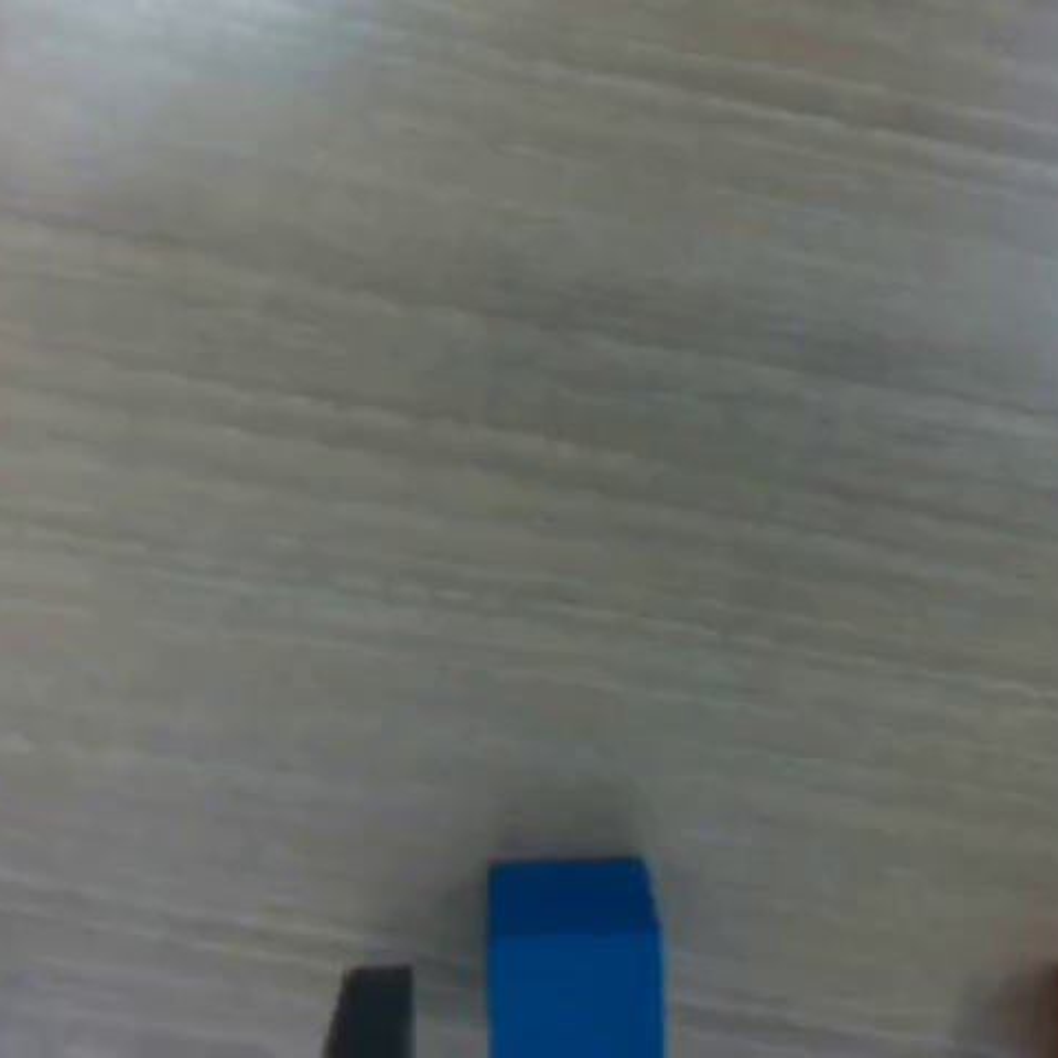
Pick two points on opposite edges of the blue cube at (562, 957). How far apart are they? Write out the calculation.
Actual size: about 2.5 cm
Edges: (488, 957), (662, 957)
Apparent size = 662 - 488 = 174 px
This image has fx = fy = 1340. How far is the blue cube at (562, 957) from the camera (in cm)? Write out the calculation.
Distance = focal length * actual size / apparent size = 1340 * 2.5 / 174 = 19.3 cm
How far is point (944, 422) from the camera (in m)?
0.21
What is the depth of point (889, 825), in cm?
22.0
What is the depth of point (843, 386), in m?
0.21
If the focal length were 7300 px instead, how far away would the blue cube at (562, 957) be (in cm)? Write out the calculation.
Distance = focal length * actual size / apparent size = 7300 * 2.5 / 174 = 104.9 cm
